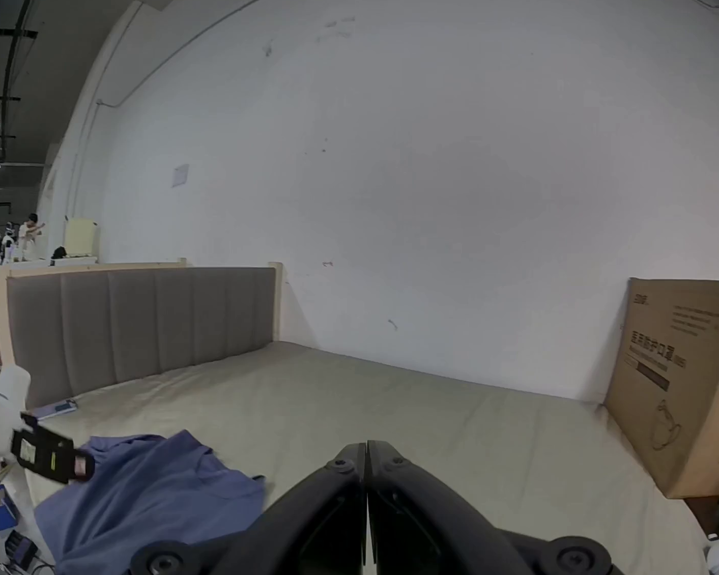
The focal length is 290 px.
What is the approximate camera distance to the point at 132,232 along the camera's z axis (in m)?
2.304

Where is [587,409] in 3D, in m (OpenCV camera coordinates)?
(0.811, 0.412, 0.746)

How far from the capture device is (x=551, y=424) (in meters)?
0.671

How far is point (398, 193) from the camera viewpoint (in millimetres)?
1157

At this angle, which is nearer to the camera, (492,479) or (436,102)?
(492,479)

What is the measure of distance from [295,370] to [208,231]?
1.195 meters

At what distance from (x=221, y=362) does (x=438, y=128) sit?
1.273 m

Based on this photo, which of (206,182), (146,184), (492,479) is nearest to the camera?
(492,479)

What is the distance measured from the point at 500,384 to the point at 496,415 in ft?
0.967

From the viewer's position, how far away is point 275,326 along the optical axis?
4.547ft

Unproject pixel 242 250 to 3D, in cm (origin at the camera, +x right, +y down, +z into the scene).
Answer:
(-65.3, -21.7, 154.4)

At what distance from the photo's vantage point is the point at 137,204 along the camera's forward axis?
2.245 metres

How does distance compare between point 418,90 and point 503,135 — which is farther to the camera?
point 418,90

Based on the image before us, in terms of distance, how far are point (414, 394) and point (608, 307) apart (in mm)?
800

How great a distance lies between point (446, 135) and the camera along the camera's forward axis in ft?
3.473

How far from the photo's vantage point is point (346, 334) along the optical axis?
50.17 inches

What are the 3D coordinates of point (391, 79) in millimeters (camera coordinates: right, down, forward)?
(136, -995, 1151)

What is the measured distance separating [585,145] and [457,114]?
1.754ft

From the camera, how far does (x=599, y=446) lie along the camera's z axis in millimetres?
521

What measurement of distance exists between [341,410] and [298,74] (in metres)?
1.734

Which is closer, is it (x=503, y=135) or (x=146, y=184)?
(x=503, y=135)

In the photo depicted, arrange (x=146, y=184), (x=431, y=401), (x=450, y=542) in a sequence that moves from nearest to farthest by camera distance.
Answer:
(x=450, y=542)
(x=431, y=401)
(x=146, y=184)

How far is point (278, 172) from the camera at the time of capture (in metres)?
1.432
